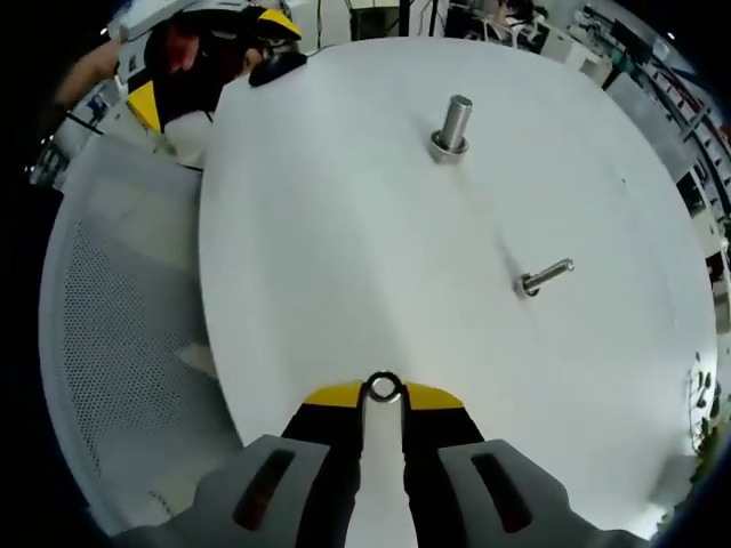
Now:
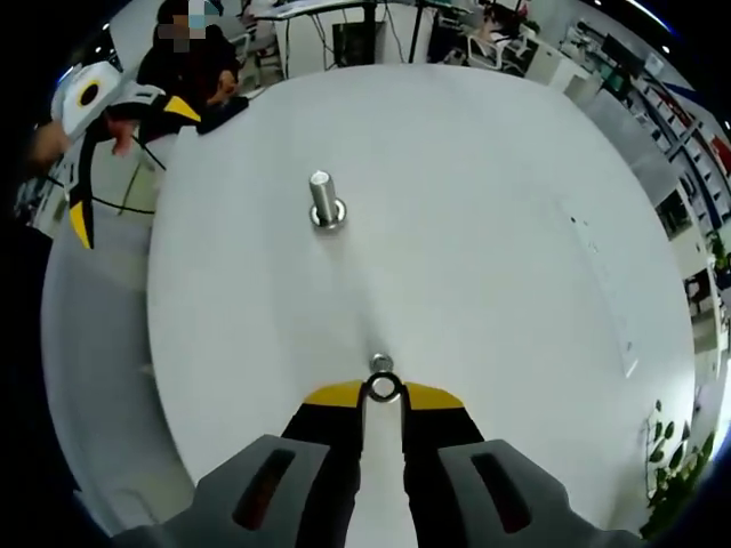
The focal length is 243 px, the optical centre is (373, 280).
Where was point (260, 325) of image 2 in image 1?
[383, 253]
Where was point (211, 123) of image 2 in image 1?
[265, 77]
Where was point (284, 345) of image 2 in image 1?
[418, 273]
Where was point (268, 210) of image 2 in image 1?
[367, 141]
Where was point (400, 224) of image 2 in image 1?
[503, 161]
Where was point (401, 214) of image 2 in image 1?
[501, 153]
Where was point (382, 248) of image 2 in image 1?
[495, 179]
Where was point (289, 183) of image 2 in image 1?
[382, 120]
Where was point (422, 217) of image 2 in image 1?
[518, 158]
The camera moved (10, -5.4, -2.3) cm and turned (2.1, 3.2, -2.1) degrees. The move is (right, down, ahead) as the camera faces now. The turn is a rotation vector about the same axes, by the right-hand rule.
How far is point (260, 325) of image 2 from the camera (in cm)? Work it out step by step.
Same point in image 1: (383, 253)
Lens distortion: too large to triangulate
Depth by eye ≈ 20.2 cm
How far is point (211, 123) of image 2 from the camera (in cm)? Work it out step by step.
Same point in image 1: (265, 77)
Lens distortion: too large to triangulate
Depth by eye ≈ 28.5 cm
